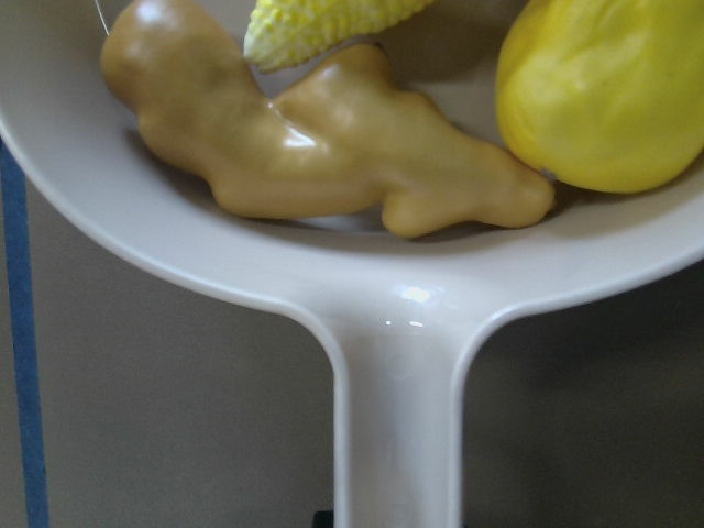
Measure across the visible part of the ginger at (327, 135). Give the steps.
Physical size ≈ 12.7 cm
Edge pixels: (105, 81), (553, 190)
Size in pixels = √((553 − 105)² + (190 − 81)²) = 461 px
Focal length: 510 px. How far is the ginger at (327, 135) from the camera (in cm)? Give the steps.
Distance = focal length × physical size ÷ size in pixels = 510 × 12.7 ÷ 461 = 14.0 cm
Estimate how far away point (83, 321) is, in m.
0.195
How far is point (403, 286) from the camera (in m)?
0.132
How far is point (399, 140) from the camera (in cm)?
13.6
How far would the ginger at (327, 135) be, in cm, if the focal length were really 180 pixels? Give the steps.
Distance = focal length × physical size ÷ size in pixels = 180 × 12.7 ÷ 461 = 5.0 cm
